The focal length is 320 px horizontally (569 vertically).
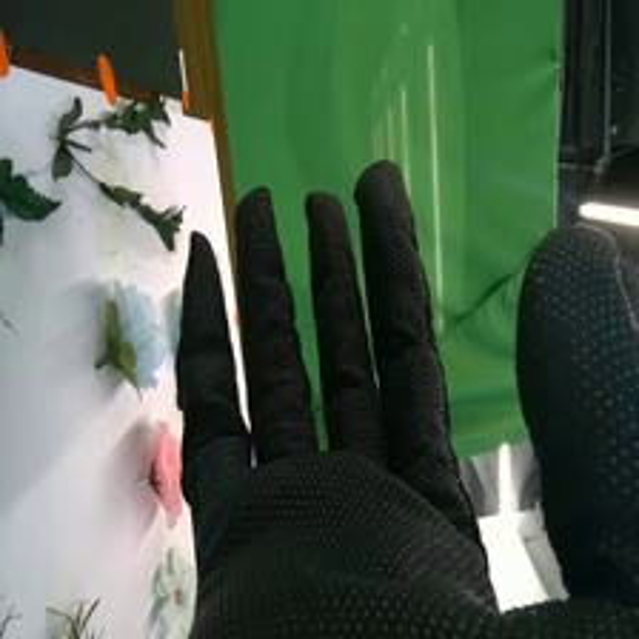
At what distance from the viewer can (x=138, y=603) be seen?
0.237 m

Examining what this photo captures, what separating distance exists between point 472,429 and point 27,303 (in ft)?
4.880

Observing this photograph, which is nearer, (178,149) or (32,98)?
(32,98)

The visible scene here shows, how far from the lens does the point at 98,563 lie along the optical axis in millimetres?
208

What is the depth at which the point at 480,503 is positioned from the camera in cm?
334.1

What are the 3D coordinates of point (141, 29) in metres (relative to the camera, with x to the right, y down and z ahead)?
(-0.161, -0.143, 0.283)

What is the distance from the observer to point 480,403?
4.533 feet

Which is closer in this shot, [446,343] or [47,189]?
[47,189]

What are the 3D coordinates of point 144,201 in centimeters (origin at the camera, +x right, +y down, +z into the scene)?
(-15.0, -5.5, 26.9)

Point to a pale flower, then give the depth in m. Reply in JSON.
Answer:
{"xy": [175, 591], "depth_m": 0.272}

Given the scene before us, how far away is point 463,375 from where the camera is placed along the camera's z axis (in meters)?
1.378

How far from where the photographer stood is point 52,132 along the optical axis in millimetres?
194

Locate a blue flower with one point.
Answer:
(141, 335)

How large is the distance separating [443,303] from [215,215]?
1062mm

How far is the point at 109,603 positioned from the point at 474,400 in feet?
4.657

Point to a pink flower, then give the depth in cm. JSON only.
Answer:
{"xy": [166, 474], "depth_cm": 24.8}

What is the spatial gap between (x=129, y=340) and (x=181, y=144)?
152 millimetres

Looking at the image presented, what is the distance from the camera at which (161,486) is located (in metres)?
0.248

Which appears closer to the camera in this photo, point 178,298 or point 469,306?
point 178,298

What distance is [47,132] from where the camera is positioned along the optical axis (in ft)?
0.625
